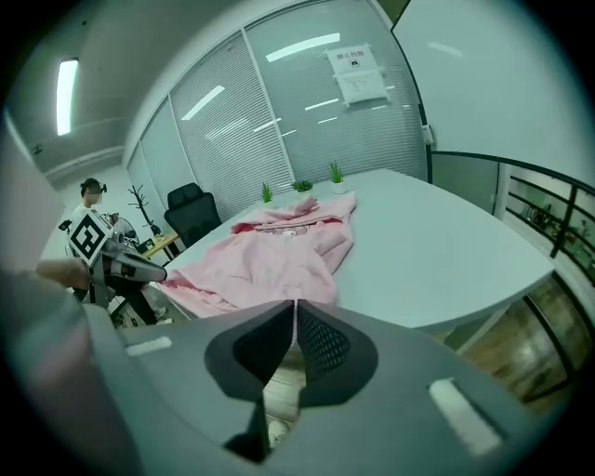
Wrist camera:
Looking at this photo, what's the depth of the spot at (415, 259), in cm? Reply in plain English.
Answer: 15.7 cm from the camera.
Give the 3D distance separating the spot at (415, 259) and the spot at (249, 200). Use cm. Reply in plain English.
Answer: I get 136.4 cm.
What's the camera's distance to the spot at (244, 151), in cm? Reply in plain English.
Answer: That's 108.6 cm.
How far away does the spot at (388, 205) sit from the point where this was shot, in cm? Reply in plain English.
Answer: That's 32.3 cm.
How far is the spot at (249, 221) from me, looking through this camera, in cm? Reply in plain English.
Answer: Approximately 46.3 cm.
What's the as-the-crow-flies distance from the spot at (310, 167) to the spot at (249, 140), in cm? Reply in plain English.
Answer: About 57.5 cm.
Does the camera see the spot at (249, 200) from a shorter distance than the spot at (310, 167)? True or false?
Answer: false
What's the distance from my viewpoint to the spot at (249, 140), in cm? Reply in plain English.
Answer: Approximately 103.2 cm.
